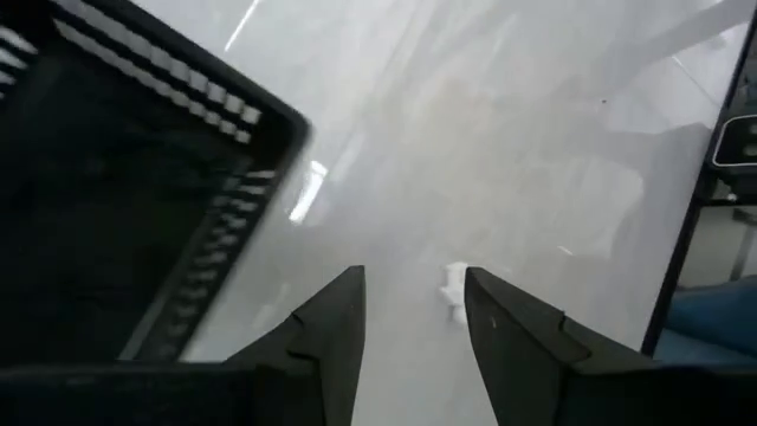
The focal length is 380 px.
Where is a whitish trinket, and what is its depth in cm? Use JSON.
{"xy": [455, 284], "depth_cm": 21.9}
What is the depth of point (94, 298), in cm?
15.5
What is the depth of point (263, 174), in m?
0.148
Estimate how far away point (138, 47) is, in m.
0.129
